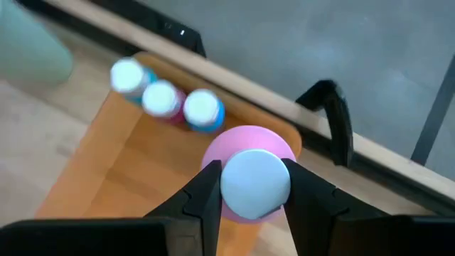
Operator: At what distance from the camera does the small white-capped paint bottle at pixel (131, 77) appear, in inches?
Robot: Roughly 7.3 in.
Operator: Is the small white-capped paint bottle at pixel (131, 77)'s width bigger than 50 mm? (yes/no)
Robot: No.
